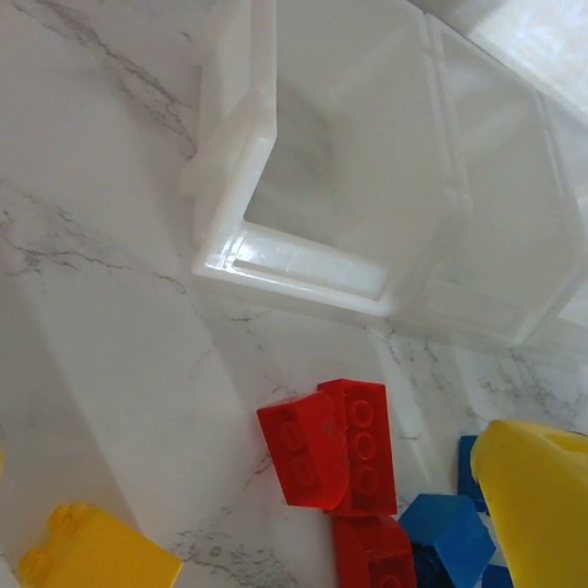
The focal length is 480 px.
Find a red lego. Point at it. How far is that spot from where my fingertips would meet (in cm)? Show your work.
Where the fingertips would meet: pixel (238, 441), depth ≈ 9.5 cm
Red lego: pixel (373, 545), depth ≈ 21.9 cm
Ahead = object depth - fingertip depth = 21.9 - 9.5 = 12.4 cm
Right of the fingertips ≈ 6.3 cm
Down from the fingertips ≈ 8.7 cm
Total distance = √(ahead² + right² + down²) = √(12.4² + 6.3² + 8.7²) = 16.4 cm
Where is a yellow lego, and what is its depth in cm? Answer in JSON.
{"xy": [92, 550], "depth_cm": 15.3}
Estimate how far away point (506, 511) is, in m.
0.09
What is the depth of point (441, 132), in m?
0.25
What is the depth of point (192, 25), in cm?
29.9
